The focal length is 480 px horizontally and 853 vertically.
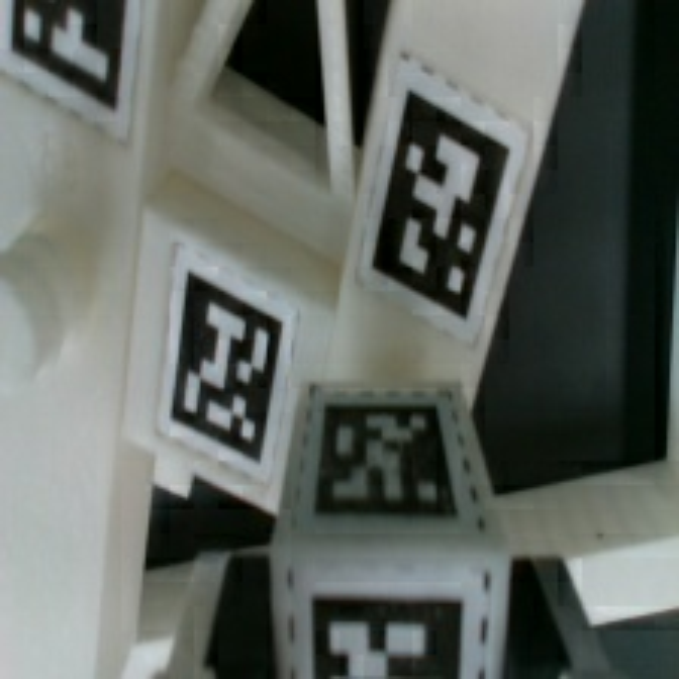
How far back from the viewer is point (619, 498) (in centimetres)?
19.5

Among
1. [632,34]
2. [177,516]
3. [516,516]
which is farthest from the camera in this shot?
[177,516]

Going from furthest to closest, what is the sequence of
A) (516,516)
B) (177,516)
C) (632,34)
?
1. (177,516)
2. (516,516)
3. (632,34)

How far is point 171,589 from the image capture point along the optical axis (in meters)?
0.206

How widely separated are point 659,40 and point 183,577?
0.727 ft

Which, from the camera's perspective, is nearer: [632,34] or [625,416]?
[632,34]

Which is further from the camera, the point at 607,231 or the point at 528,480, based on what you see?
the point at 528,480

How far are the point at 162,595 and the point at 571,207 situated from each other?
19.0 centimetres

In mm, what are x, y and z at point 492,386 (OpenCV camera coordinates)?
(63, 12, 202)

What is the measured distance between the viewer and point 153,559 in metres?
0.225

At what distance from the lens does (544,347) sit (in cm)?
19.8

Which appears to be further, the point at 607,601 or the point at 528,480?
the point at 528,480

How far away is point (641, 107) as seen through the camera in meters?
0.177

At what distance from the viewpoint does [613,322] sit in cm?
19.4

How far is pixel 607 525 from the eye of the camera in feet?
0.616

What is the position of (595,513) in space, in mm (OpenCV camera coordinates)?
(100, 40, 191)

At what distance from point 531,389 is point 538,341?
0.012m

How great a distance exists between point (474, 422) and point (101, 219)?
154 millimetres

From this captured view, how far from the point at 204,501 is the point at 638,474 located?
0.615ft

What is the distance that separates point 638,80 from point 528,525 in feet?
0.336

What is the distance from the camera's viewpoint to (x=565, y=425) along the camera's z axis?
0.204 m

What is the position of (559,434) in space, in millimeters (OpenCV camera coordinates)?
(92, 24, 205)

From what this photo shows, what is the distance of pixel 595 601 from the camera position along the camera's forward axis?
18.4cm
